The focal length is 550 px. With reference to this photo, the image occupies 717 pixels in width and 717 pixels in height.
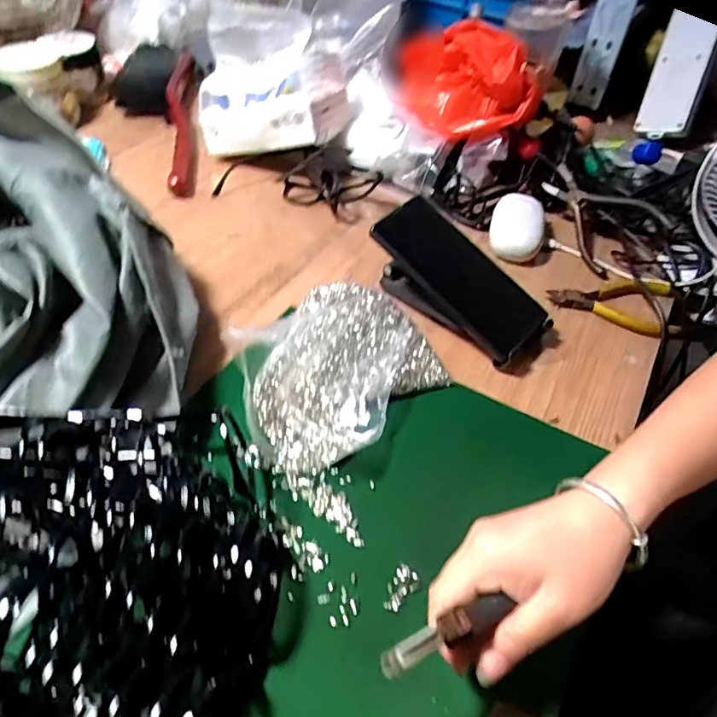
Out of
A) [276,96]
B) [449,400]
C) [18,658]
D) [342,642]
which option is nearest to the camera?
[18,658]

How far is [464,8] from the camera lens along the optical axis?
96.3 centimetres

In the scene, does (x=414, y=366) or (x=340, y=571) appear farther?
(x=414, y=366)

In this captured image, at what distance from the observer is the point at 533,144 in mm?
678

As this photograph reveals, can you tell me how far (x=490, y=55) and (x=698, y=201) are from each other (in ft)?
0.919

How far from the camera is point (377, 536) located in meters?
0.365

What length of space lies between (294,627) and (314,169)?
1.580 feet

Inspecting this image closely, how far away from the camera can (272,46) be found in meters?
0.611

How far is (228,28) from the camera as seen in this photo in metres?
0.618

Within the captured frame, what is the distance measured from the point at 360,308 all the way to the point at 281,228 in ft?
0.626

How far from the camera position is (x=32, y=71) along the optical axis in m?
0.671

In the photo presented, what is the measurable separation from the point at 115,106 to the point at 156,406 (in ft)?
1.803

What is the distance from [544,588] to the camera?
27.0 cm

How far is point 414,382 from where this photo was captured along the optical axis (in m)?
0.444

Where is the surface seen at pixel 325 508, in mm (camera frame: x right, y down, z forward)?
(-22, 102, 377)

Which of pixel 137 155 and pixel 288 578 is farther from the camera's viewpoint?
pixel 137 155

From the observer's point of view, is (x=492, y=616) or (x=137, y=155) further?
(x=137, y=155)

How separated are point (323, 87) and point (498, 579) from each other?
20.77 inches

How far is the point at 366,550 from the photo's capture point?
1.173 feet

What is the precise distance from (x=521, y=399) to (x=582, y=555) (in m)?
0.202

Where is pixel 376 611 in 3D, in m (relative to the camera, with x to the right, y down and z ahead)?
(0.011, 0.153, 0.334)

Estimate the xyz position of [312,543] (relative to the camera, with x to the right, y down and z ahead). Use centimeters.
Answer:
(-3.0, 12.0, 35.9)

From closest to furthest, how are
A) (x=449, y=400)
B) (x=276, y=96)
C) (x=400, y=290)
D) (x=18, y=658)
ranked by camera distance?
(x=18, y=658) → (x=449, y=400) → (x=400, y=290) → (x=276, y=96)
